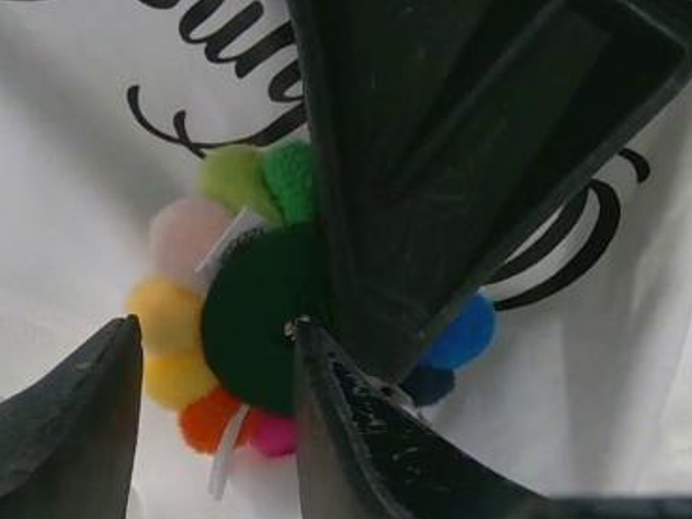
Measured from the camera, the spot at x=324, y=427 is 0.096 m away.
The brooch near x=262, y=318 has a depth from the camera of 0.155 m.
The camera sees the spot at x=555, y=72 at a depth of 0.136 m.
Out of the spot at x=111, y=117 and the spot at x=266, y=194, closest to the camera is the spot at x=266, y=194.
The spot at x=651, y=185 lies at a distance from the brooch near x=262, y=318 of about 0.103 m.
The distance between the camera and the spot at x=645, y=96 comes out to 0.132 m.
